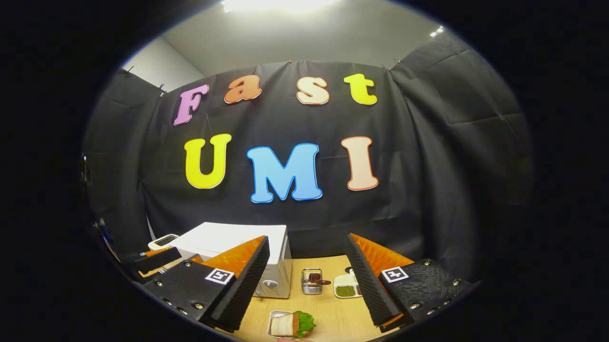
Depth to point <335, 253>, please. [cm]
roughly 62.9 centimeters
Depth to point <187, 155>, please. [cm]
roughly 62.3 centimeters
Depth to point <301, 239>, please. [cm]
roughly 63.4 centimeters
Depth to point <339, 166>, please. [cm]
roughly 67.2 centimeters
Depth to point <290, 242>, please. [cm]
roughly 63.0 centimeters
